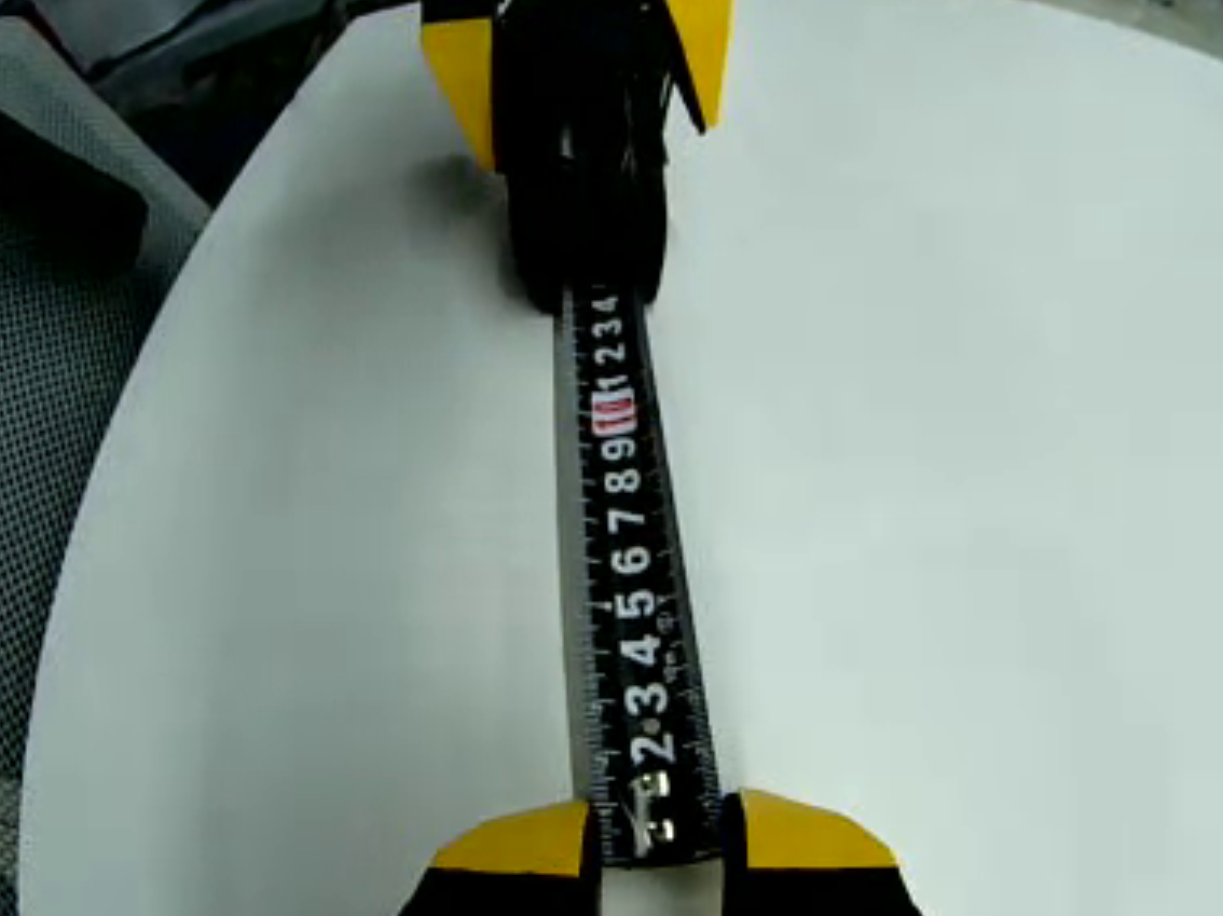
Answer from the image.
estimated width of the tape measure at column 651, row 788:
0.023 meters
